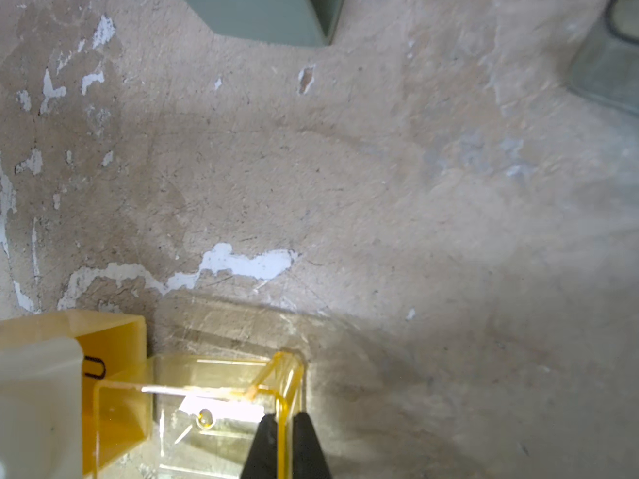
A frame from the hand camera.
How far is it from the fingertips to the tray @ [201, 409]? 5 cm.
